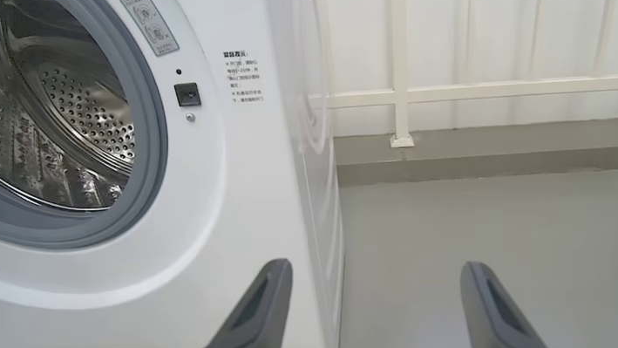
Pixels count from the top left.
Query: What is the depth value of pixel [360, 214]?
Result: 107.2 centimeters
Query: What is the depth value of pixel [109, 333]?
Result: 55.9 centimeters
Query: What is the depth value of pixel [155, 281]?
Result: 52.1 centimeters
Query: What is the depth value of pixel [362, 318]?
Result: 73.4 centimeters
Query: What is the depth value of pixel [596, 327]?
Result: 62.4 centimeters
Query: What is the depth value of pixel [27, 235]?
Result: 52.6 centimeters
